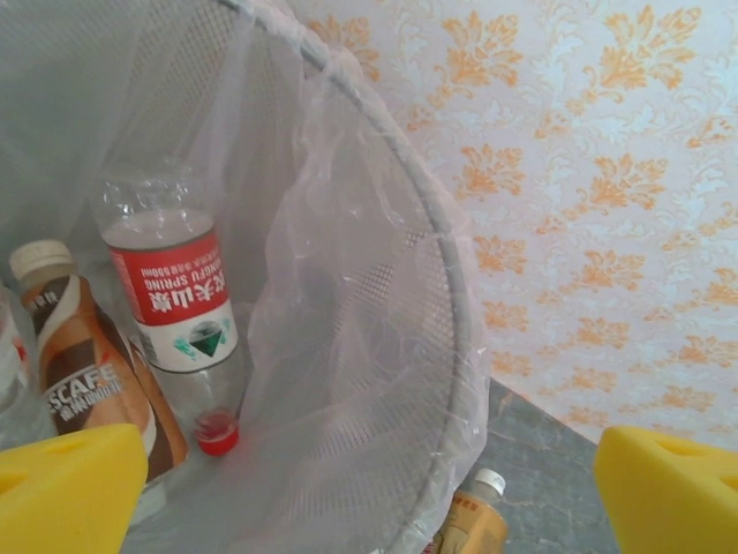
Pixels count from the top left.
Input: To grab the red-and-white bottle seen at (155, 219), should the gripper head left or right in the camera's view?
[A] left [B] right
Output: A
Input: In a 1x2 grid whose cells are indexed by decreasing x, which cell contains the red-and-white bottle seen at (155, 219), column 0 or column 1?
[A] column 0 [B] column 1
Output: B
